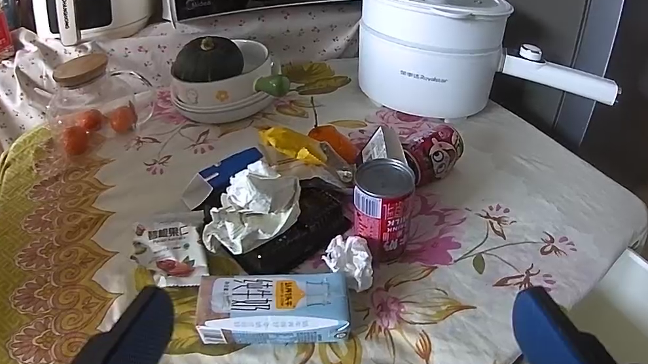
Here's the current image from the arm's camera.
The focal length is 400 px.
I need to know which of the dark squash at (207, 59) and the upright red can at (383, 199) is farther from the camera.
The dark squash
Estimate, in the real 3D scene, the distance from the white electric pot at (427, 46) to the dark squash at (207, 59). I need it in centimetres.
29.6 centimetres
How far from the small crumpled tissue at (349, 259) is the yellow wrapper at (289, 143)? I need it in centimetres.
13.2 centimetres
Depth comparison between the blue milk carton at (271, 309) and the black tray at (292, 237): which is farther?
The black tray
